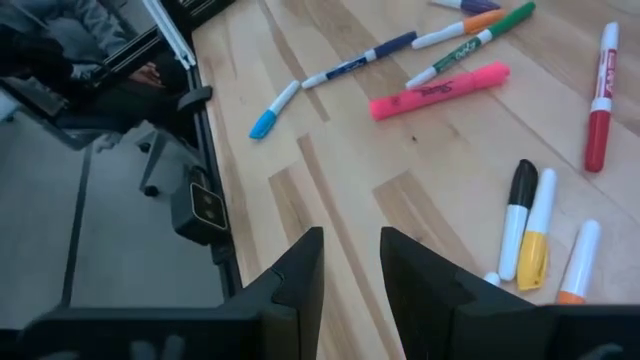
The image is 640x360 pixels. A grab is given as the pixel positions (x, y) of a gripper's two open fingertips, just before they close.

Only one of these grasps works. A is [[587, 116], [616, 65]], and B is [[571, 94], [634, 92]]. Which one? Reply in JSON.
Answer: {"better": "B", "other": "too_narrow"}

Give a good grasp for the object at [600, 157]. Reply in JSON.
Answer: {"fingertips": [[575, 94], [630, 95]]}

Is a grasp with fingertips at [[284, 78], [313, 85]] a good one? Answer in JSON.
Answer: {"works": false, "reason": "slips"}

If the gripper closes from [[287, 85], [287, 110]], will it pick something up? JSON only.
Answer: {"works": false, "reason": "slips"}

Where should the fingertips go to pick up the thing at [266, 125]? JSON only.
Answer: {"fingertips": [[263, 103], [299, 109]]}

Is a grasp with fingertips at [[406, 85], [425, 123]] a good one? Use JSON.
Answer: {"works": true}

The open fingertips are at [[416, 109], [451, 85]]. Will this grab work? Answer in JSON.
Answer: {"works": false, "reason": "too_narrow"}

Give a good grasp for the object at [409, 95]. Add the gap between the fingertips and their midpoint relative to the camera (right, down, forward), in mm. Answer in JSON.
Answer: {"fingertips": [[438, 77], [446, 115]], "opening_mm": 47, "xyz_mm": [112, -79, 297]}

